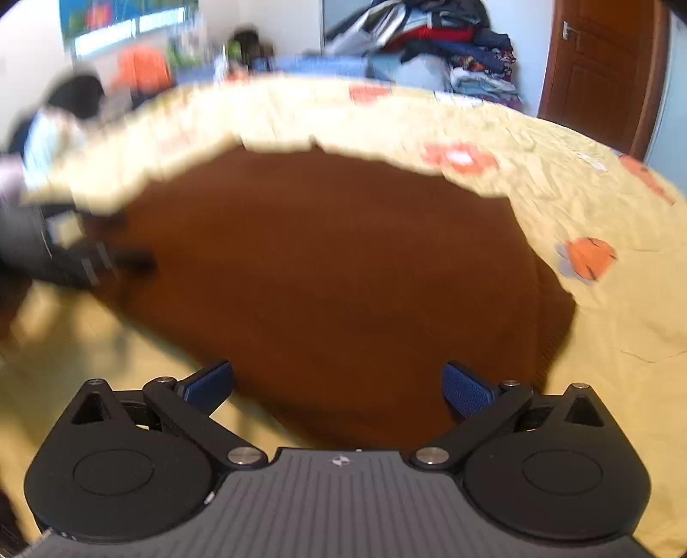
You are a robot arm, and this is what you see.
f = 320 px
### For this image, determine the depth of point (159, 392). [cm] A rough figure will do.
The depth is 8 cm.

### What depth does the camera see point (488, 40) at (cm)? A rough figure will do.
I'd say 139 cm.

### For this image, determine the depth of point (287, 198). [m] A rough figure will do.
Looks like 0.30 m.

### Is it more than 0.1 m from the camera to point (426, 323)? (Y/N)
Y

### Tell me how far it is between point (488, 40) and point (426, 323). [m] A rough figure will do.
My estimate is 2.17 m.

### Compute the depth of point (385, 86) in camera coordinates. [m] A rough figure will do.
0.63 m.

